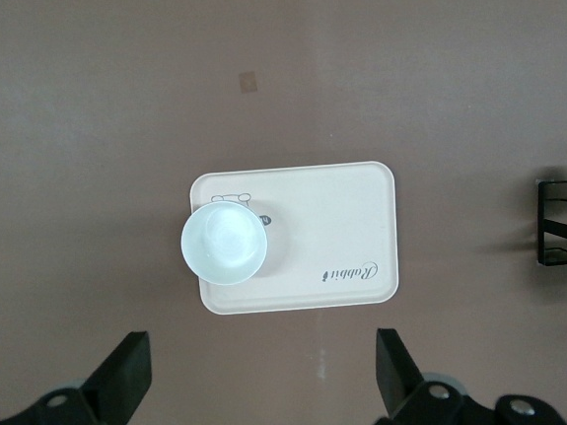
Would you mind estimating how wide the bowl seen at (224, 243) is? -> 0.119 m
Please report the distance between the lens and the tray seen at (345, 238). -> 0.586 m
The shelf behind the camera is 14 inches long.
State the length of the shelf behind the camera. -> 14 inches
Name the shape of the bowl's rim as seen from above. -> Round
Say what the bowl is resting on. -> A white tray
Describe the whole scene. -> A pale round bowl sits on the left part of a white rectangular tray with rounded corners, on a plain brownish surface. Black gripper parts show along the bottom edge, and part of a black object is visible at the right edge.
